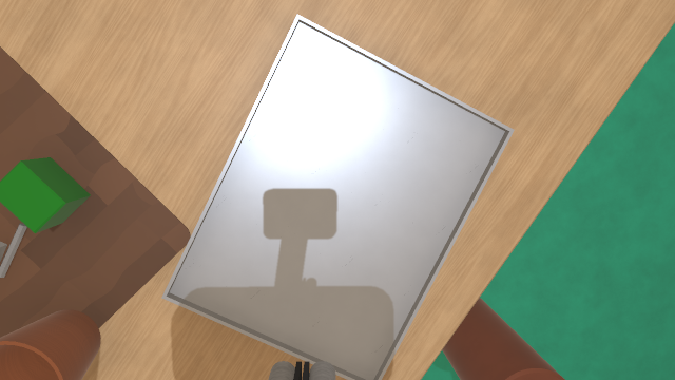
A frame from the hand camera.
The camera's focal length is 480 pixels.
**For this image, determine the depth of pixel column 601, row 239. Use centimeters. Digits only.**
113.8

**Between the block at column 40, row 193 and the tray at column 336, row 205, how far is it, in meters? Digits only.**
0.249

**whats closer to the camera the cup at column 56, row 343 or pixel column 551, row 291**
cup at column 56, row 343

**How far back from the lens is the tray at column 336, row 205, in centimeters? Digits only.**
45.4

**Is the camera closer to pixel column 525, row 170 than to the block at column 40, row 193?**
nope

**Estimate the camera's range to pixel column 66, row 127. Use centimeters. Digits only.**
43.0

